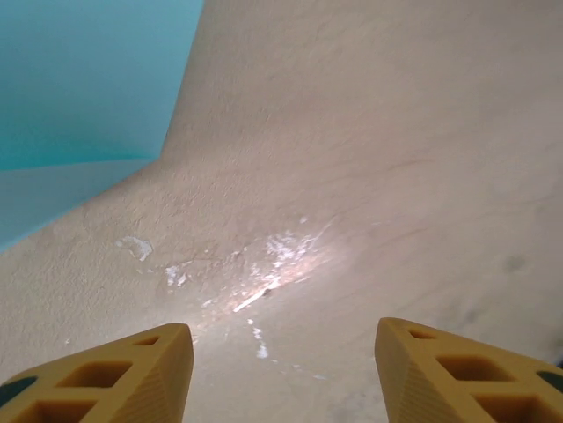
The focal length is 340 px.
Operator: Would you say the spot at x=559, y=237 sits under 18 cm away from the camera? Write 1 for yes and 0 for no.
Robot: 0
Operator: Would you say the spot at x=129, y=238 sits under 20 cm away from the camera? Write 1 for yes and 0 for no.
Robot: 1
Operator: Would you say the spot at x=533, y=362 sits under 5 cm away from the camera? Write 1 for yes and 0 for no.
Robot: 0
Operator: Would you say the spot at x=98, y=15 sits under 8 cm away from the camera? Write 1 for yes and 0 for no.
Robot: 0
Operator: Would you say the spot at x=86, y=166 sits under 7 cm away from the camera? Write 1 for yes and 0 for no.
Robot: 0
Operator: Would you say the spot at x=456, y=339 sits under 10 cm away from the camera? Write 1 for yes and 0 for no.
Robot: 1
